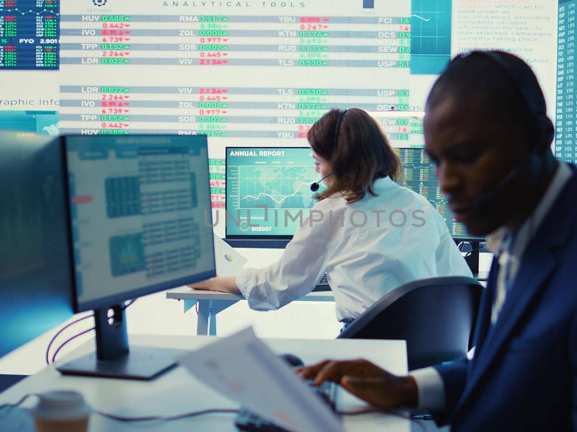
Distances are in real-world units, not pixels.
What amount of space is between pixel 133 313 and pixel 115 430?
2.79 m

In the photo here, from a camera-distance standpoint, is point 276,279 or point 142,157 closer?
point 142,157

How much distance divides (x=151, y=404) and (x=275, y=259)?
1.90 metres

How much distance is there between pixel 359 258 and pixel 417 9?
6.25 ft

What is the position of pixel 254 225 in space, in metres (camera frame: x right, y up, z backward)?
(-0.15, -0.04, -2.95)

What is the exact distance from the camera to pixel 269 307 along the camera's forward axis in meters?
2.25

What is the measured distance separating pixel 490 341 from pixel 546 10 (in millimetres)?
2894

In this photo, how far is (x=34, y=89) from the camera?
364 centimetres

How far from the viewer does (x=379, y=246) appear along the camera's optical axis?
2.01 meters

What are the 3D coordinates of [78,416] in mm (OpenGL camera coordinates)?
(-280, -269, -892)

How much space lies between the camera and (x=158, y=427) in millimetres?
1002

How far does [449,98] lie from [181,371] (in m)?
0.74

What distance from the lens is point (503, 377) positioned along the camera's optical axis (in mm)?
919

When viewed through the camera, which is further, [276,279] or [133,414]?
[276,279]

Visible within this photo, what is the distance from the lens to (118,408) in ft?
3.57

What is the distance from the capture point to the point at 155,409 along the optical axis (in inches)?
42.8

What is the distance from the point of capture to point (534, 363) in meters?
0.88

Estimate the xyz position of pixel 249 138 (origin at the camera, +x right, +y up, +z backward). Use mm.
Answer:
(-209, 418, -3583)

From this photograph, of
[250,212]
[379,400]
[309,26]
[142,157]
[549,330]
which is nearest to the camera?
[549,330]

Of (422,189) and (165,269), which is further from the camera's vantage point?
(422,189)

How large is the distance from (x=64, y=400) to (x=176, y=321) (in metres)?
2.85

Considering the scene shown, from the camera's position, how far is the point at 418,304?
5.37 ft

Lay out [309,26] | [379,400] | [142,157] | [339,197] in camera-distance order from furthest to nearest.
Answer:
1. [309,26]
2. [339,197]
3. [142,157]
4. [379,400]
